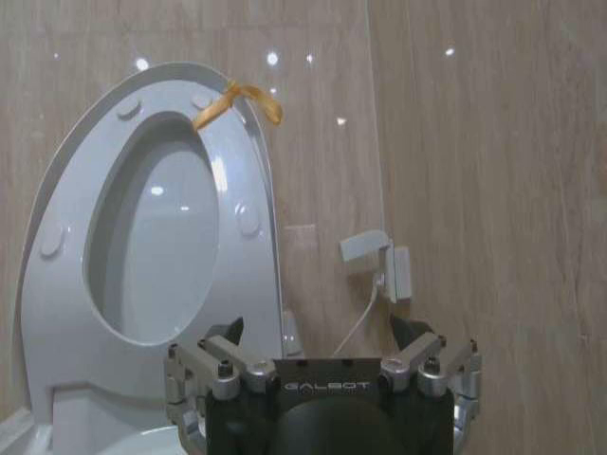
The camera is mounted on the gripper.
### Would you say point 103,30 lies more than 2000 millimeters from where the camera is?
no

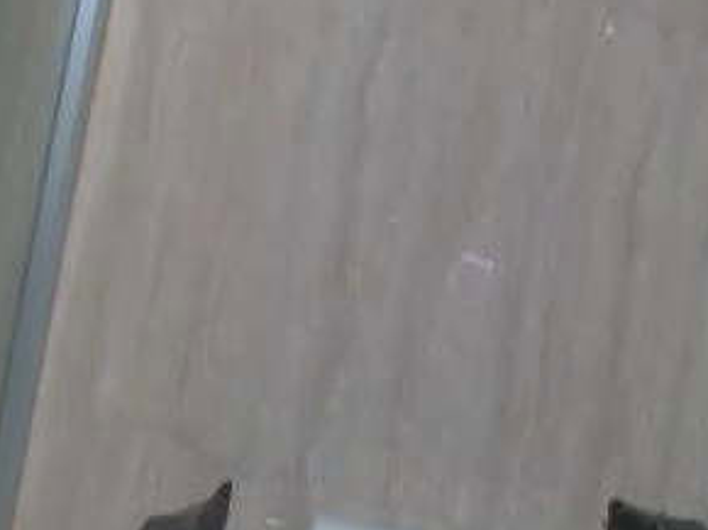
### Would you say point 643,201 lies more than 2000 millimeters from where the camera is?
no

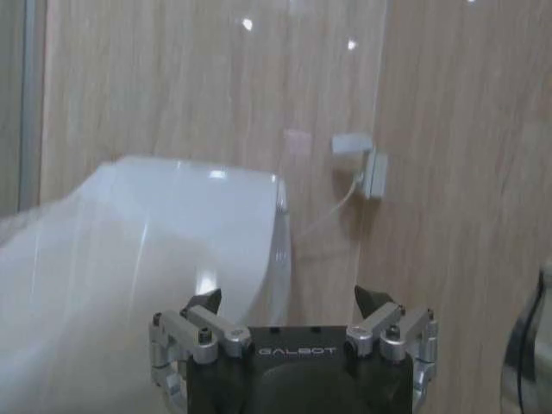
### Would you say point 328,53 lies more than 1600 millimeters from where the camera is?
no

